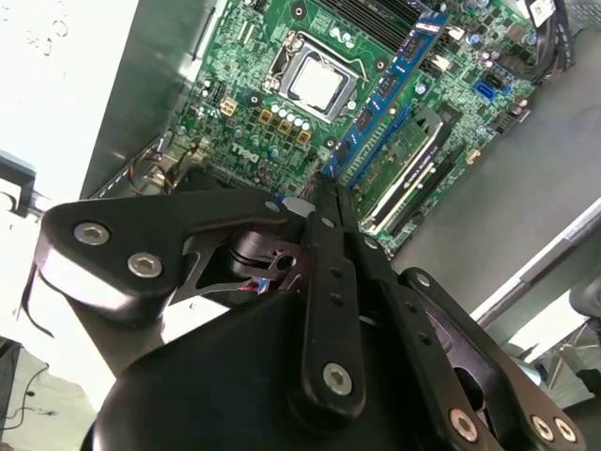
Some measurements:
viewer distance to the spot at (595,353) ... 143 cm.
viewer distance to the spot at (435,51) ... 28 cm.
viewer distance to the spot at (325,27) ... 28 cm.
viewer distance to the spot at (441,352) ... 9 cm.
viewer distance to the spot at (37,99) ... 18 cm.
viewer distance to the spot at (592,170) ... 22 cm.
